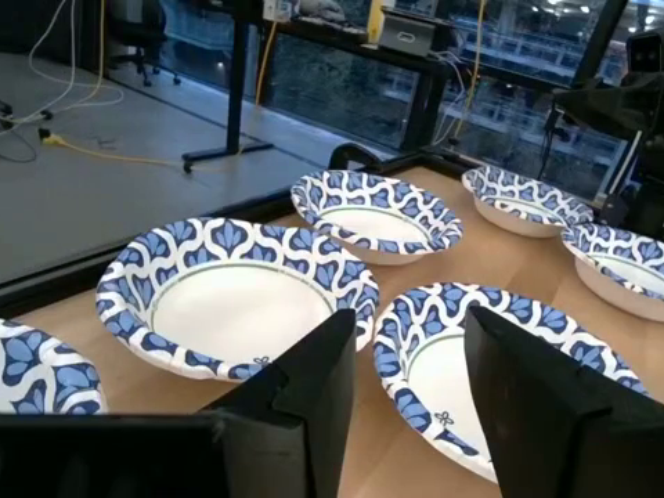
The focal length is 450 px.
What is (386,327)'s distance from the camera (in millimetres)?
294

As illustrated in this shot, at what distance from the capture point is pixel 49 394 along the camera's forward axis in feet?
0.72

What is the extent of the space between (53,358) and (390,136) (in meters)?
3.27

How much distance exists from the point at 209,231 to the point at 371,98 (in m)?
3.13

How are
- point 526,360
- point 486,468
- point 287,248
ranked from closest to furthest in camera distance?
point 526,360 < point 486,468 < point 287,248

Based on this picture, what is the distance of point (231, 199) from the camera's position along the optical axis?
2.33 metres

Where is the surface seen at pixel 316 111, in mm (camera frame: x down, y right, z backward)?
(-1066, -117, -3505)

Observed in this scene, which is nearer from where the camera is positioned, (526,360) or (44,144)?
(526,360)

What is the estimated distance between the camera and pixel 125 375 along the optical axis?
27.5cm

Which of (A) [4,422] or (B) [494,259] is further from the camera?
(B) [494,259]

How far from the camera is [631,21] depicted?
100.7cm

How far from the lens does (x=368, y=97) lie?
329.1 centimetres

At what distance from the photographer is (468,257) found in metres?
0.49

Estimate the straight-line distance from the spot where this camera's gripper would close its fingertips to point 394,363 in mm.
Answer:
162

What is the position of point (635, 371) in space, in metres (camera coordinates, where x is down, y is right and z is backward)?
(0.105, 0.261, -0.360)

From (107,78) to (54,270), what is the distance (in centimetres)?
393.4

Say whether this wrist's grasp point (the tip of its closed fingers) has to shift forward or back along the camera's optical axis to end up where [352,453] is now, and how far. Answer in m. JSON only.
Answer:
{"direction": "forward", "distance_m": 0.143}

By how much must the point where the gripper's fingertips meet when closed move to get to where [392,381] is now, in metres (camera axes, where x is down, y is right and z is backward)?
(0.054, 0.014, -0.140)

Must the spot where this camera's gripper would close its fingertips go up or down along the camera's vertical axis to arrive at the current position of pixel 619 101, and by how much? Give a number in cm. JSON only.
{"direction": "up", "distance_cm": 18.3}

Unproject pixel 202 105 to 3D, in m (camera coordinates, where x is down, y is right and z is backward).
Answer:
(-1.107, -0.992, -3.562)

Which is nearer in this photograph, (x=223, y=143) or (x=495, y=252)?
(x=495, y=252)

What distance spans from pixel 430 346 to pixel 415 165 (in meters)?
0.48

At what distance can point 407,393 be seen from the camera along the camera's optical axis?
0.24 meters

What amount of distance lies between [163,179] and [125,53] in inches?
73.68

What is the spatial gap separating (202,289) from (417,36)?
1.72 metres

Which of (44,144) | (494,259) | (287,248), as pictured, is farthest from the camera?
(44,144)

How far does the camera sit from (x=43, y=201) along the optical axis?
78.57 inches
